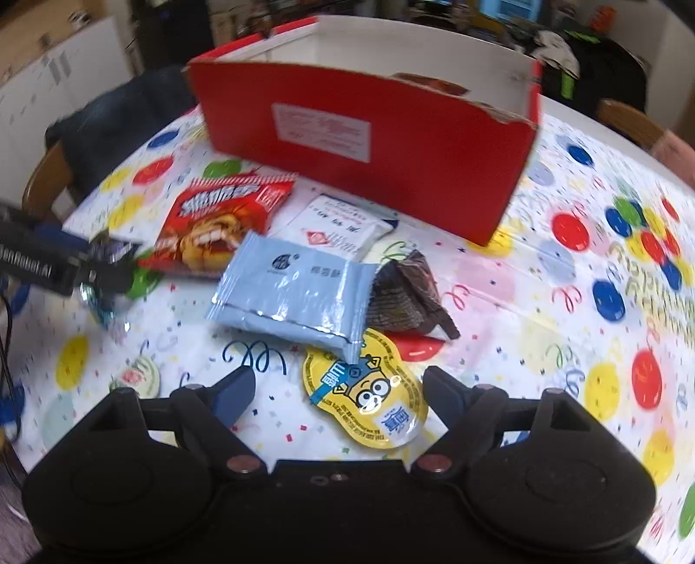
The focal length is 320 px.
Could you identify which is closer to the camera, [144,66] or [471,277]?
[471,277]

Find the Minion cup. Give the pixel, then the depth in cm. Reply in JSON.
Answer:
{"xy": [365, 395], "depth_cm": 16.1}

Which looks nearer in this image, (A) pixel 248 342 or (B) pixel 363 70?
(A) pixel 248 342

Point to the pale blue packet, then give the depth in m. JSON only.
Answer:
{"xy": [296, 291], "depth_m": 0.172}

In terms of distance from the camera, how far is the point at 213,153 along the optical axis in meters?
0.295

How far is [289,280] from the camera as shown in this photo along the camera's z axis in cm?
17.5

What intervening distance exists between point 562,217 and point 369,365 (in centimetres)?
23.3

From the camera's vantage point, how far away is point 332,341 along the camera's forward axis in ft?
0.533

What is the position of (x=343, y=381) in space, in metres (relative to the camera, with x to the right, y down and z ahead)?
(0.001, 0.045, 0.166)

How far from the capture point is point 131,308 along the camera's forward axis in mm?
203

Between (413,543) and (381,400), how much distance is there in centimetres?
12.3

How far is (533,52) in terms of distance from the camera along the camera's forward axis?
1.132m

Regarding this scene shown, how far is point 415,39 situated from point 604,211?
28.6 centimetres

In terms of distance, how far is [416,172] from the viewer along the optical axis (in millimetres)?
202

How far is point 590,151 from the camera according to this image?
1.040ft

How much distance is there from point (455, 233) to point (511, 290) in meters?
0.059

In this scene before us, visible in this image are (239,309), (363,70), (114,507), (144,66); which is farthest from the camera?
(144,66)

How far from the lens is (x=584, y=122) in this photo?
0.371 m

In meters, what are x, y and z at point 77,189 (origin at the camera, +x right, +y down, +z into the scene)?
(-0.466, -0.187, 0.407)
